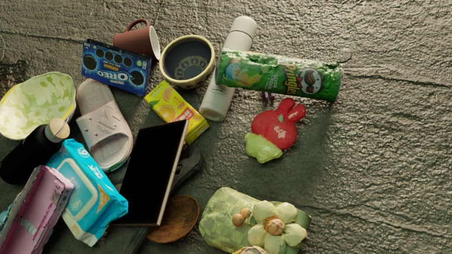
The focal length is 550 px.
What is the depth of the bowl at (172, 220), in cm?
99.4
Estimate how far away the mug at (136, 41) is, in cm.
117.5
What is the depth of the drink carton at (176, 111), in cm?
108.9
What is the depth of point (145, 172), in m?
1.031
